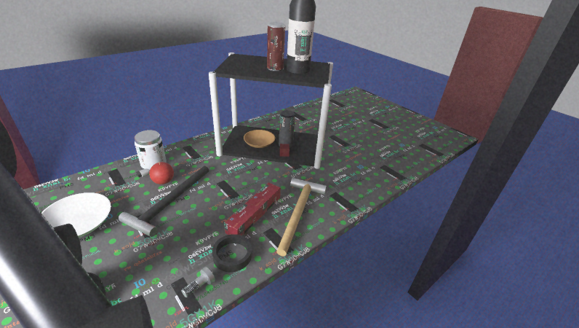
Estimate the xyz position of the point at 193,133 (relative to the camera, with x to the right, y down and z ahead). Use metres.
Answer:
(-0.880, -0.283, 2.831)

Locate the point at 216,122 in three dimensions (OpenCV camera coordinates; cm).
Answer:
(-24.1, -13.6, 102.4)

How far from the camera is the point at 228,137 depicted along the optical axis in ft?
3.895

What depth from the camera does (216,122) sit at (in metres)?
1.023

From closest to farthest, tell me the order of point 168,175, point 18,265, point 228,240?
point 18,265 < point 228,240 < point 168,175

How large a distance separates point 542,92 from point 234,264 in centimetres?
114.5

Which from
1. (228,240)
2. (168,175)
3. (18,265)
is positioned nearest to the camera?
(18,265)

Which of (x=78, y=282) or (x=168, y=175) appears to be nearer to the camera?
(x=78, y=282)

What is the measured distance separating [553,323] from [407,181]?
4.203 ft

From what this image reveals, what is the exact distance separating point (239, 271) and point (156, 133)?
536mm

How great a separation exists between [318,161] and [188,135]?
202.6 centimetres

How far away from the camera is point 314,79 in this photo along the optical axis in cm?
94.2

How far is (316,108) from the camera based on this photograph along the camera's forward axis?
4.785ft

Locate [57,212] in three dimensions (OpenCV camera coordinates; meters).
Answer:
(-0.614, 0.128, 0.817)

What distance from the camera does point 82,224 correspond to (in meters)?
0.809

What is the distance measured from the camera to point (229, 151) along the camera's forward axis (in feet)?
3.646

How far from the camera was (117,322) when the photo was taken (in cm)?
28.1

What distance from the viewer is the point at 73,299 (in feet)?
0.943

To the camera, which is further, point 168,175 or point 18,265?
point 168,175

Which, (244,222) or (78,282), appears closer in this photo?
(78,282)

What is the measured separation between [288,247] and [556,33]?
924mm

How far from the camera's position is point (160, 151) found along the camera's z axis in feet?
3.271

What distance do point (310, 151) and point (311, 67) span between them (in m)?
0.294
